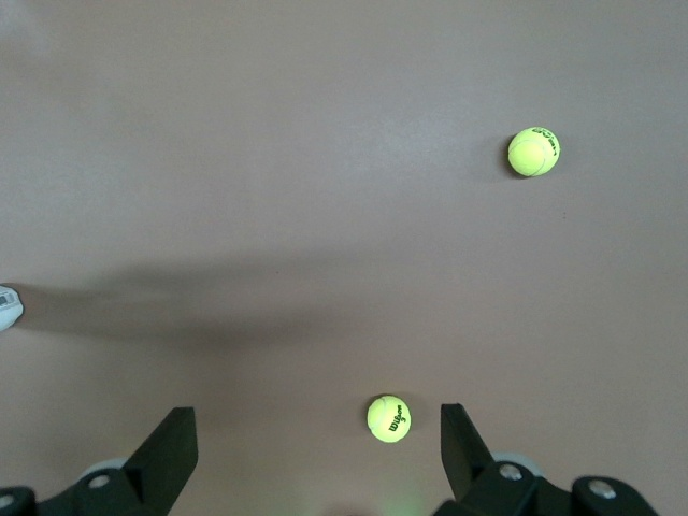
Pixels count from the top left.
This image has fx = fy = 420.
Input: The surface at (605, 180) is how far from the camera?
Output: Close to 62.1 centimetres.
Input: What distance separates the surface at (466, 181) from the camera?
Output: I'd say 62.5 centimetres.
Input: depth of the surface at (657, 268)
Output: 64.0 centimetres from the camera.
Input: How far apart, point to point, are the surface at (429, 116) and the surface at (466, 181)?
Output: Around 11.0 centimetres.
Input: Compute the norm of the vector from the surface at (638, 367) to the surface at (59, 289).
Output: Around 94.0 centimetres, point to point.
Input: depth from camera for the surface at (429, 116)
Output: That's 61.2 centimetres.
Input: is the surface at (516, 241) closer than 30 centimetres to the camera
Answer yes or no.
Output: No
